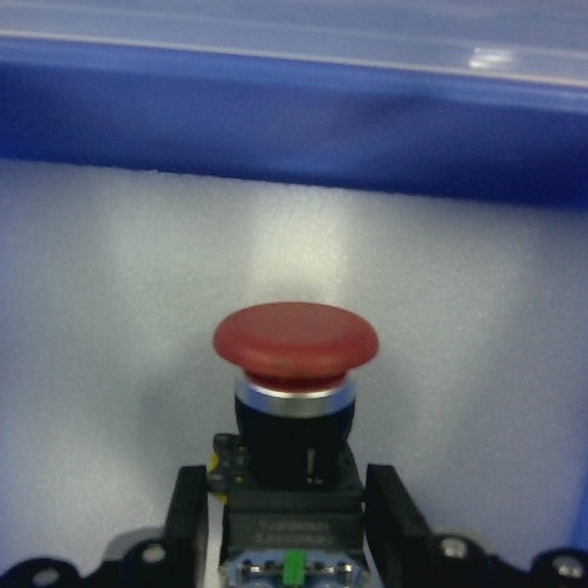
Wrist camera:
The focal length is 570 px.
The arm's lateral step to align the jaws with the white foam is five centimetres left.
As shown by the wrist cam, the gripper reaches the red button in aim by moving up.
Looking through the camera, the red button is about twelve centimetres away.
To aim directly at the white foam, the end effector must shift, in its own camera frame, up.
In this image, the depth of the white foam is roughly sixteen centimetres.
